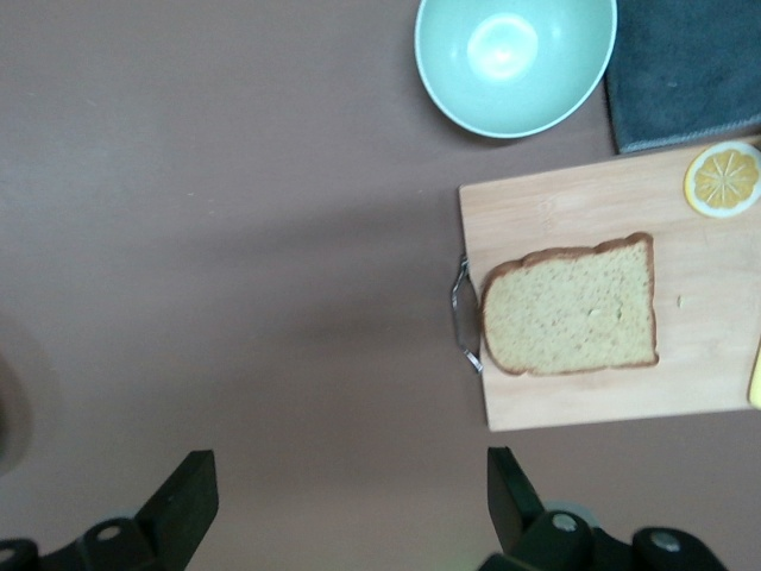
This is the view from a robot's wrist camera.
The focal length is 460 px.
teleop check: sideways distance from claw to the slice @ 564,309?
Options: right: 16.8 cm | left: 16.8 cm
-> right: 16.8 cm
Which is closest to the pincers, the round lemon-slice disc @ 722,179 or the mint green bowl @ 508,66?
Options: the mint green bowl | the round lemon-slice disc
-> the mint green bowl
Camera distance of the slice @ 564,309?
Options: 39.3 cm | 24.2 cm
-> 39.3 cm
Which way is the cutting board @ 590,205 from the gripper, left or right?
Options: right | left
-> right
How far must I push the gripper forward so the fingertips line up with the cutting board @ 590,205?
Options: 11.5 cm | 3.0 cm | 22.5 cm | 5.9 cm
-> 22.5 cm
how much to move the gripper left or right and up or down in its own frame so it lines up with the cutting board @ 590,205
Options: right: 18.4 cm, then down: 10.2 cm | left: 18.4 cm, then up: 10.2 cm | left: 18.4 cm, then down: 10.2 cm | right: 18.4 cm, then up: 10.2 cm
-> right: 18.4 cm, then up: 10.2 cm
